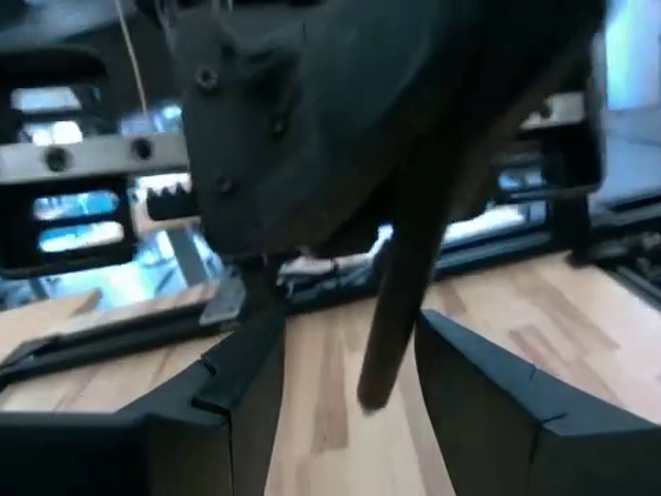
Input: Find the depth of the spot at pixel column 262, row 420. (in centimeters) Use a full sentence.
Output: The image puts the spot at pixel column 262, row 420 at a depth of 7.5 cm.
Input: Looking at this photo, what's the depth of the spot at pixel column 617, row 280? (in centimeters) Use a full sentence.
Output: The z-distance from the camera to the spot at pixel column 617, row 280 is 44.7 cm.
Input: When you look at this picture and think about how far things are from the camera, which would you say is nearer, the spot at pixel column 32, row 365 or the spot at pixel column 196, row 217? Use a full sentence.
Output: Of the spot at pixel column 32, row 365 and the spot at pixel column 196, row 217, the shallower in depth is the spot at pixel column 196, row 217.
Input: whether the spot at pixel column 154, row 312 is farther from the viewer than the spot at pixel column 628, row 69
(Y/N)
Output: N
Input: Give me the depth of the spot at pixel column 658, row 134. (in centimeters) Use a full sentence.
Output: The camera is separated from the spot at pixel column 658, row 134 by 301.1 cm.
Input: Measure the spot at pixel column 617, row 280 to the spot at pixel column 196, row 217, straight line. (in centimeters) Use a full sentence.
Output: The actual distance between the spot at pixel column 617, row 280 and the spot at pixel column 196, row 217 is close to 45.6 cm.
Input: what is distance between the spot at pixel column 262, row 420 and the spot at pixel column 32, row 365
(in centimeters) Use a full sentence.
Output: The estimated distance from the spot at pixel column 32, row 365 to the spot at pixel column 262, row 420 is 62.9 cm.
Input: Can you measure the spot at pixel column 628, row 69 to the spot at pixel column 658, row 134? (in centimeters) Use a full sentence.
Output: Measured in 3D, the distance from the spot at pixel column 628, row 69 to the spot at pixel column 658, row 134 is 56.6 cm.
